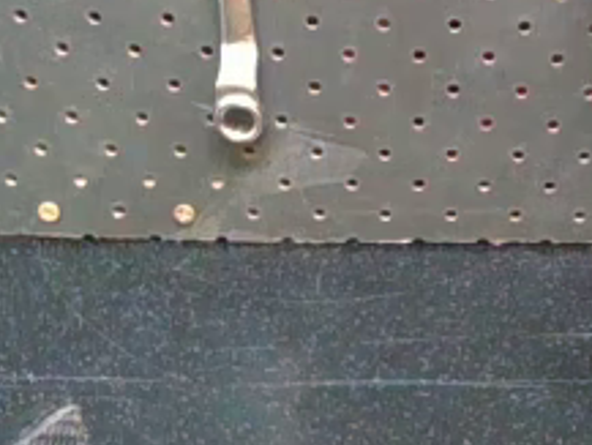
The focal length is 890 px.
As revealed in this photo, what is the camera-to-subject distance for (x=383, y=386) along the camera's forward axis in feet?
0.996

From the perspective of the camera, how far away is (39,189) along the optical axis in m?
0.372

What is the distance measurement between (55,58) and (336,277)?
0.428 ft

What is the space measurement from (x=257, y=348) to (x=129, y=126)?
0.323 ft

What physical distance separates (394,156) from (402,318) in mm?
62

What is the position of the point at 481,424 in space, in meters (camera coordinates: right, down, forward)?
(0.060, 0.065, 0.286)

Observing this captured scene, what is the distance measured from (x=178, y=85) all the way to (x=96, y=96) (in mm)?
31

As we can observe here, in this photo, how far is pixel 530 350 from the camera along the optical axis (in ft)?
1.010

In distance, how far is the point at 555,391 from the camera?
292 millimetres

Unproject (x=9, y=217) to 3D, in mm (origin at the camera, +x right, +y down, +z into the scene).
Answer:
(-108, -4, 379)

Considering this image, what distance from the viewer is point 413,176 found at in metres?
0.346

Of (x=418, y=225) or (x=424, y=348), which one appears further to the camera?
(x=418, y=225)

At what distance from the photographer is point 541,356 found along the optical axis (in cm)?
30.6

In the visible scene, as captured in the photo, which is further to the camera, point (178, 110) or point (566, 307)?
point (178, 110)

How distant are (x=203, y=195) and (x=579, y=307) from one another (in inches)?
5.98

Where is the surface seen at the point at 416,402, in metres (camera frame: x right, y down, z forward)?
(0.040, 0.059, 0.296)

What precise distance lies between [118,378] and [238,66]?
0.113m

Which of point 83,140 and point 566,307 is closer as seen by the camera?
point 566,307

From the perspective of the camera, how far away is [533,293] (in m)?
0.330

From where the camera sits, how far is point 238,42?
328mm

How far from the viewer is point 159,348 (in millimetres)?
329
